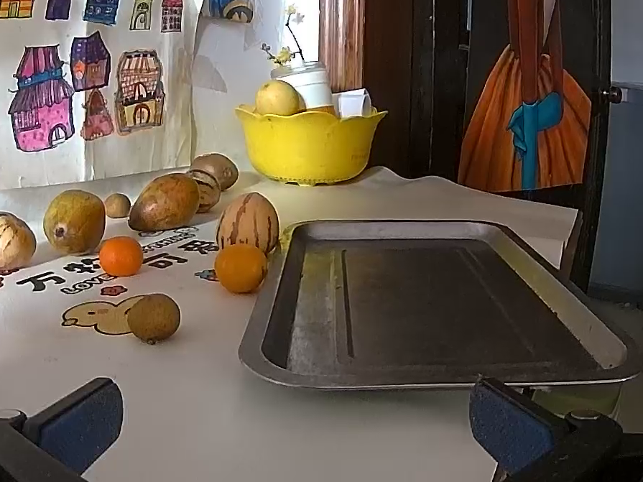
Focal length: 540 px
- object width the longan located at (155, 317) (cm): 2.7
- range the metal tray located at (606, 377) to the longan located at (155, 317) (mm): 232
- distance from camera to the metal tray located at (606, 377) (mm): 213
